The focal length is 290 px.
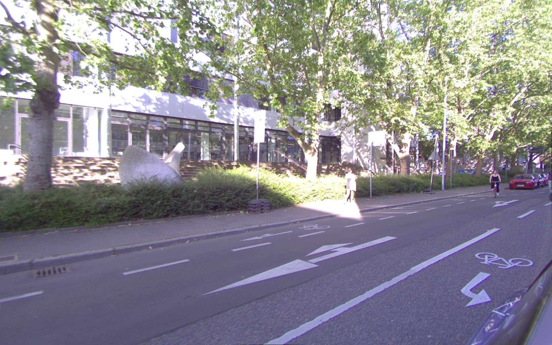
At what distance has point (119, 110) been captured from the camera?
1939 cm

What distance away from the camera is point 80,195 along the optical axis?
24.9 feet

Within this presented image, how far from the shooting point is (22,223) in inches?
250

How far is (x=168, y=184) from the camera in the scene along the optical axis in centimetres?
893

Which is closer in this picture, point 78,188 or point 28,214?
point 28,214

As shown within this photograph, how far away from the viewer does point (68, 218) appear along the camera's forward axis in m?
6.93

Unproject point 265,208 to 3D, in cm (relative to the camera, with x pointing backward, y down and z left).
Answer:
(-1020, 136, 25)

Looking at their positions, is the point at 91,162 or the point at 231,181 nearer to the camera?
the point at 231,181

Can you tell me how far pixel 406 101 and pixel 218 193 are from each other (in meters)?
24.4

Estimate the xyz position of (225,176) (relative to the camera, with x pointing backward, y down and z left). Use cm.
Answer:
(-1033, 25, 168)

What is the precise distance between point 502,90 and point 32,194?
113ft

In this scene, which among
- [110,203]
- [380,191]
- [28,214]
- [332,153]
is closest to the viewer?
[28,214]

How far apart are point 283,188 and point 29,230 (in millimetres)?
7733

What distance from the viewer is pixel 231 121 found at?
24754mm

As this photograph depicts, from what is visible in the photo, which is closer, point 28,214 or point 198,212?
point 28,214

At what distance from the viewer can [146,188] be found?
813cm

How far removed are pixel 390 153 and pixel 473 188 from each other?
10.1m

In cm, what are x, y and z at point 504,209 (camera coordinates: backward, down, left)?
(-1140, 154, -926)

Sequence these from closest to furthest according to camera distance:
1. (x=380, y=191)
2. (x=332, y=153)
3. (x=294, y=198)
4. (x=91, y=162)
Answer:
(x=294, y=198)
(x=91, y=162)
(x=380, y=191)
(x=332, y=153)

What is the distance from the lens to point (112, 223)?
7.47 meters

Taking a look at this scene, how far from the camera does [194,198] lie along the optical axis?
915cm

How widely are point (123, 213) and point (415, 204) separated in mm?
12401

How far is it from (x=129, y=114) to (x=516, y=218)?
83.8 feet
